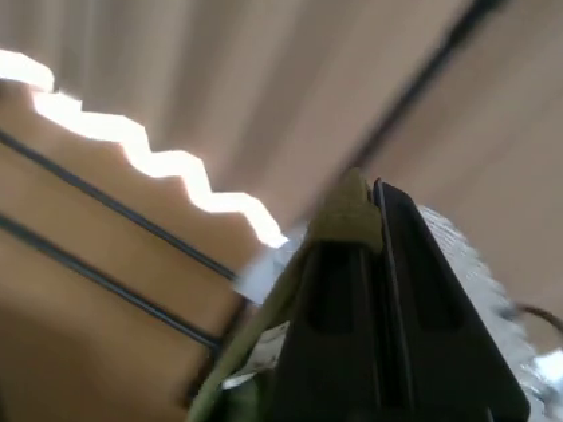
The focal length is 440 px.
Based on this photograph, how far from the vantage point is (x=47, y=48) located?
3.368ft

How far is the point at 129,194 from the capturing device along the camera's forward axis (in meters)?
1.01

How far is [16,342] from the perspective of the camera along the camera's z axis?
0.77 metres

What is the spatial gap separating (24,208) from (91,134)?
0.767ft

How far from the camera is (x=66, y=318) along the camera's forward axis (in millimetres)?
832

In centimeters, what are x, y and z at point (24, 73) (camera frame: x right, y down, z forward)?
(-57.3, -31.1, 105.8)

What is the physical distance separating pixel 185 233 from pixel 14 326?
359 mm

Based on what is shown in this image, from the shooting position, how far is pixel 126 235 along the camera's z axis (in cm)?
96.7

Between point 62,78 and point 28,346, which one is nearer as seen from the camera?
point 28,346

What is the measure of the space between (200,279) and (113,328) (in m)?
0.20

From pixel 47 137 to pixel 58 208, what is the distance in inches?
6.97

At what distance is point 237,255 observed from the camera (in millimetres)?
1047

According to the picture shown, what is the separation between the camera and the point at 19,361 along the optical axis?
75.6 cm

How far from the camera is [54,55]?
1037mm

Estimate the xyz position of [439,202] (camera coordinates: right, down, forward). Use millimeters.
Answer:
(313, -16, 840)

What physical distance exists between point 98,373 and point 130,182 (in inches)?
16.42

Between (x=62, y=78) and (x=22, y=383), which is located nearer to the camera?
(x=22, y=383)

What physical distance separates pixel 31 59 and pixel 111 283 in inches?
21.95

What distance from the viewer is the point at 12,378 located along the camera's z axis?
0.75 metres

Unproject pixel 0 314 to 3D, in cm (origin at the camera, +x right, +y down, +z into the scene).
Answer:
(-47.1, 17.5, 79.6)
